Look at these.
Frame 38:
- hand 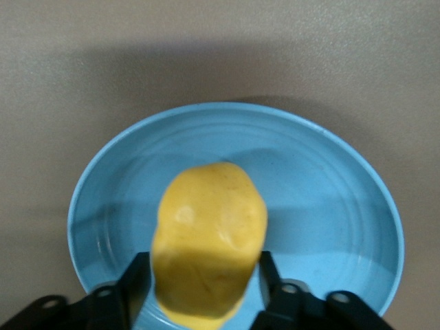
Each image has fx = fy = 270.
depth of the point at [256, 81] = 14.3 cm
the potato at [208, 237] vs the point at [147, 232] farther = the point at [147, 232]
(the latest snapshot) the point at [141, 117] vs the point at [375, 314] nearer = the point at [375, 314]
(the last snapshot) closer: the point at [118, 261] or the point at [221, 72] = the point at [221, 72]
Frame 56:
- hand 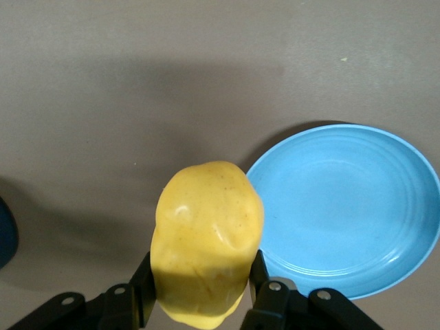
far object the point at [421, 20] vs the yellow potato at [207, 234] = the point at [421, 20]
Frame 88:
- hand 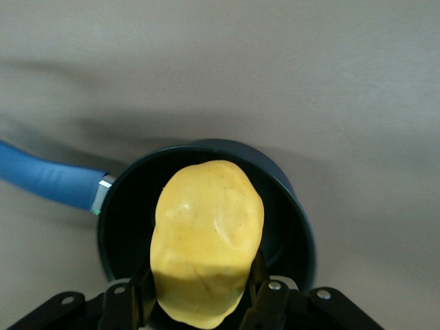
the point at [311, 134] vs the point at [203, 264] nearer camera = the point at [203, 264]
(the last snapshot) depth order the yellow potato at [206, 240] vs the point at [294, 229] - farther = the point at [294, 229]
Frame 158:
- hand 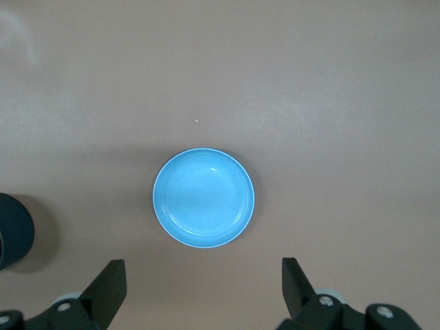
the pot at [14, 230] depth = 52.2 cm
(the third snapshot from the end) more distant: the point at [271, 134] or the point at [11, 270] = the point at [11, 270]
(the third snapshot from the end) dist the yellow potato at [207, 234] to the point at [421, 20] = 24.9 cm
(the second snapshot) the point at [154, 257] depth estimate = 13.1 cm
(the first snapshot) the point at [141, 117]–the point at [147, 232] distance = 7.6 cm
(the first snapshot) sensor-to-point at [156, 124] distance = 13.9 cm
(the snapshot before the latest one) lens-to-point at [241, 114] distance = 25.4 cm
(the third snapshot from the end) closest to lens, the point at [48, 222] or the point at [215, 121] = the point at [215, 121]
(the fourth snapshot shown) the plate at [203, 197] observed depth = 53.2 cm
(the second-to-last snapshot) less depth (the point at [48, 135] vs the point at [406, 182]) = the point at [406, 182]
